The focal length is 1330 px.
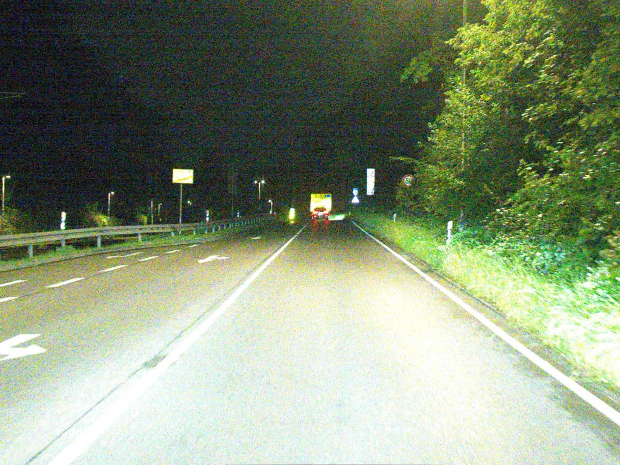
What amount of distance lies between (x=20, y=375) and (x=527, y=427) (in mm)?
4812

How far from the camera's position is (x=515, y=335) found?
15.3m

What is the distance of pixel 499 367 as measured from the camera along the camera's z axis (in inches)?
487

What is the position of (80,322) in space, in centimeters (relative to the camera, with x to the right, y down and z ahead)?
(-290, 114, 1686)

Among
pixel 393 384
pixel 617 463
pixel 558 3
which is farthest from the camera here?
pixel 558 3

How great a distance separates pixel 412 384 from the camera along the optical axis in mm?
11065

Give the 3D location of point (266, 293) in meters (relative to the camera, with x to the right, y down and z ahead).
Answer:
(-0.74, 1.01, 22.31)

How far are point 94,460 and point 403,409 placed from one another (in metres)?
2.81

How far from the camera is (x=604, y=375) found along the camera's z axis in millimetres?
11667

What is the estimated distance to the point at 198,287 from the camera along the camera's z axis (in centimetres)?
2376

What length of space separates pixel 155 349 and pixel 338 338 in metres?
2.23

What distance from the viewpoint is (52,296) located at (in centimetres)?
2224

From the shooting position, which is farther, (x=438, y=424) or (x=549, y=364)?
(x=549, y=364)

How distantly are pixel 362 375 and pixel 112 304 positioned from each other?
9033 mm

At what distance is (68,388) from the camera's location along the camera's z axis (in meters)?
10.7

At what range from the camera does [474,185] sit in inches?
1189

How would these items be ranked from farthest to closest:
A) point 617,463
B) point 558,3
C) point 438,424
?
1. point 558,3
2. point 438,424
3. point 617,463

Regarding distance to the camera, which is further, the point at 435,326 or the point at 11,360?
the point at 435,326

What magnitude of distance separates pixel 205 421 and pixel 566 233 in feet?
35.4

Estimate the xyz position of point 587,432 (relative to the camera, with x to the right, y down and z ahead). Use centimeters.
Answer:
(186, 133, 888)

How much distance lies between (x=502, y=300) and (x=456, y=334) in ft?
14.9

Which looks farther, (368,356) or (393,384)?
(368,356)

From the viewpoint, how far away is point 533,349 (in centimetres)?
1394
